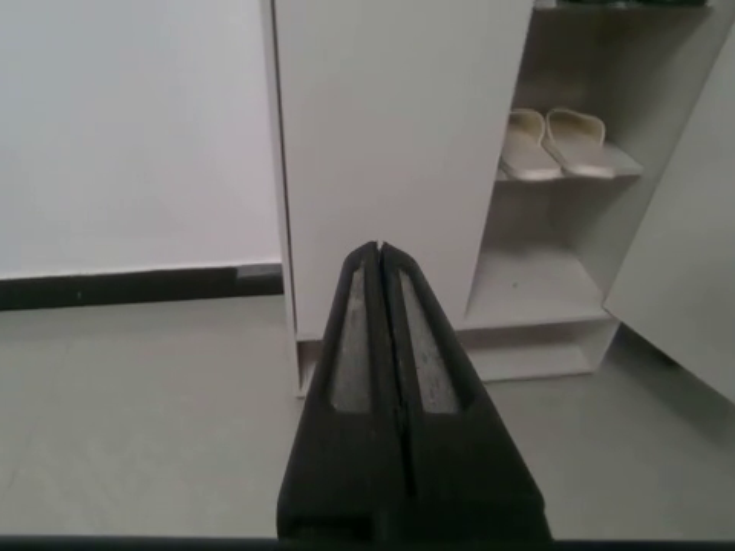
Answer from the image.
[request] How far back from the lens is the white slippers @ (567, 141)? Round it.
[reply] approximately 0.66 m
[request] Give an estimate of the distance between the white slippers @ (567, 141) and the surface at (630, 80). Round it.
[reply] approximately 0.11 m
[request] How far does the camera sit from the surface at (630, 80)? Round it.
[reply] approximately 0.66 m
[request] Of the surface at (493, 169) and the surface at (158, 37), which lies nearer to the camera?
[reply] the surface at (493, 169)
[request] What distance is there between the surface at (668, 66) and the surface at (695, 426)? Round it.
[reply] approximately 0.50 m
